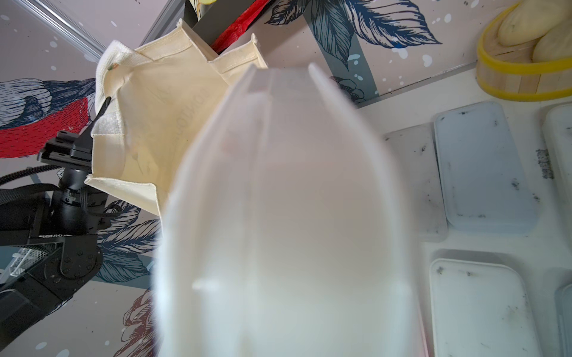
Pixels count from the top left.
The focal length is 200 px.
Using depth, how far is the surface at (463,328) from the surface at (93,84)?
Answer: 95.5 cm
which is deeper the surface at (162,59) or the surface at (124,21)
Answer: the surface at (124,21)
Which one is closer to the lens, the surface at (64,170) or the surface at (77,301), in this image?
Answer: the surface at (64,170)
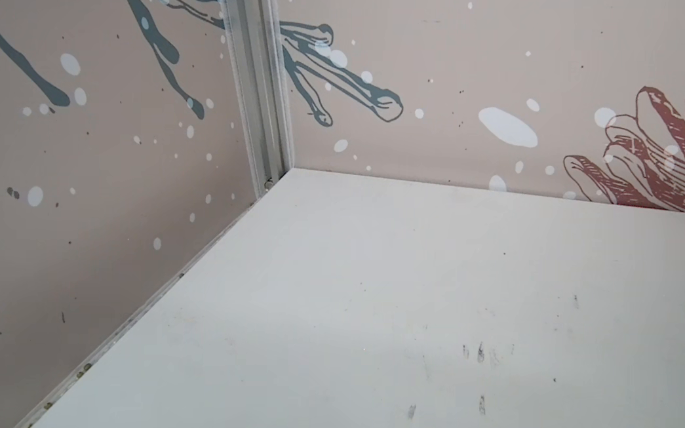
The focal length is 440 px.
Using depth, how far is the surface at (144,128) from the surface at (590,383)?
Answer: 38.2 cm
which is deeper the surface at (196,94) or the surface at (590,383)
Answer: the surface at (196,94)
Which one is closer to the lens, the surface at (398,187) or the surface at (144,128), in this image?
Answer: the surface at (144,128)
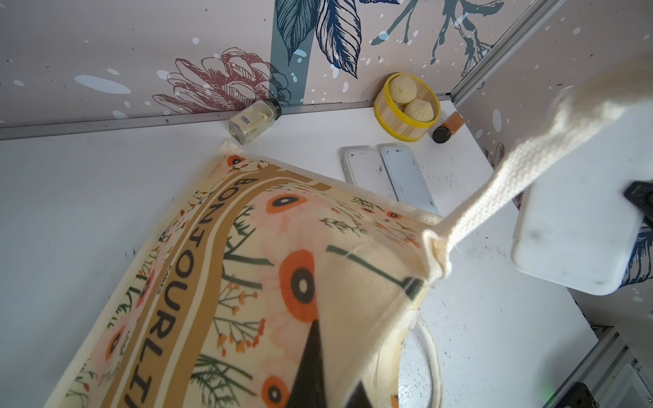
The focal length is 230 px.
Using depth, how far is the surface at (106,201) from the surface at (298,15)?
Answer: 42.8 cm
which is deeper the surface at (481,79) or the brown bottle located at (448,126)
Answer: the surface at (481,79)
Which one is closer to the lens, the surface at (445,180) or the surface at (120,236), in this image?
Answer: the surface at (120,236)
